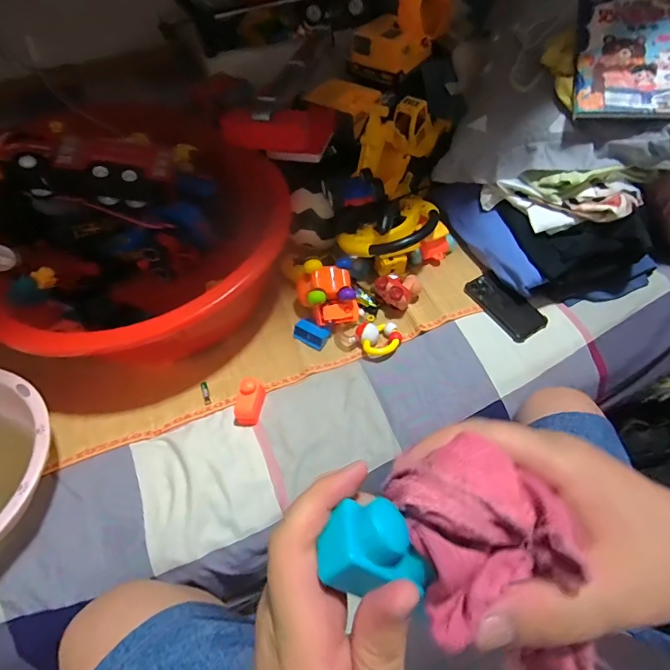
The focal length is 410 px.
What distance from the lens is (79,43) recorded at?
4.650ft

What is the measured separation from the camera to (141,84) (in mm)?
1255

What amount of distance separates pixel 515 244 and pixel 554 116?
0.221m

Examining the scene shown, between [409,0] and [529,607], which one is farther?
[409,0]

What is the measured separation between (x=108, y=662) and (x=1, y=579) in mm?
233

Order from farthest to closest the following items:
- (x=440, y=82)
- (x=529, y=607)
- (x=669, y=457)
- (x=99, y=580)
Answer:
1. (x=440, y=82)
2. (x=669, y=457)
3. (x=99, y=580)
4. (x=529, y=607)

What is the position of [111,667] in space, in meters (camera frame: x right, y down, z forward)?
(-0.235, 0.350, 0.473)

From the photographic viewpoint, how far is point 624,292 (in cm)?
70.6

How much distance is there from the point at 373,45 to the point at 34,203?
837mm

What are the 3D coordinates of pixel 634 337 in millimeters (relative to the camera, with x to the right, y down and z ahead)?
(581, 4, 771)

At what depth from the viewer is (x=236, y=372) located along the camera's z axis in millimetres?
741

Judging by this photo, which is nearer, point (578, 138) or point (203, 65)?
point (578, 138)

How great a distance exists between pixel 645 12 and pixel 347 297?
27.27 inches

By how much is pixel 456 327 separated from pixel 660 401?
1.696 ft

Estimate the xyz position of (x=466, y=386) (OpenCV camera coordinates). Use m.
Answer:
(0.216, 0.083, 0.672)

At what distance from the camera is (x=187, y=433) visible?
0.672 metres

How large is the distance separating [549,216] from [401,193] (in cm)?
31.2

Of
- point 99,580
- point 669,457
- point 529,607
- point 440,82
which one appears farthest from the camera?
point 440,82

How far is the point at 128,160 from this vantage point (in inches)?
31.33

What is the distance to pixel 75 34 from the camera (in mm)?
1399

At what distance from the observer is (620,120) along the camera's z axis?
61.1 cm

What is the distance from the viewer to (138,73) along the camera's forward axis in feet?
4.064

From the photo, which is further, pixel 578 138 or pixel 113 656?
pixel 578 138
